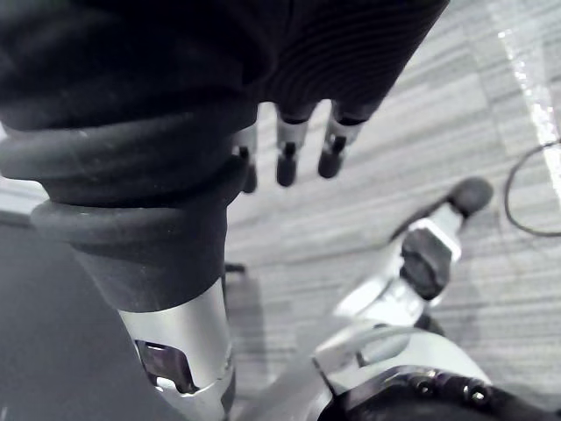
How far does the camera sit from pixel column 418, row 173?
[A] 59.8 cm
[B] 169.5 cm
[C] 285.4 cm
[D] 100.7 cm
[A]
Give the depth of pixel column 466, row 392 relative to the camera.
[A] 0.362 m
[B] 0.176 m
[B]
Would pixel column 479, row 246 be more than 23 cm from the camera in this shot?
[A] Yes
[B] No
[A]
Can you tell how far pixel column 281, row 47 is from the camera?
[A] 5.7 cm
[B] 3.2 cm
[A]
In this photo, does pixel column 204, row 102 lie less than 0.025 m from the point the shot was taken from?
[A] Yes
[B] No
[B]
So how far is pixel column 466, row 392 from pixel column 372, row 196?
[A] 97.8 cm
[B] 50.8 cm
[B]
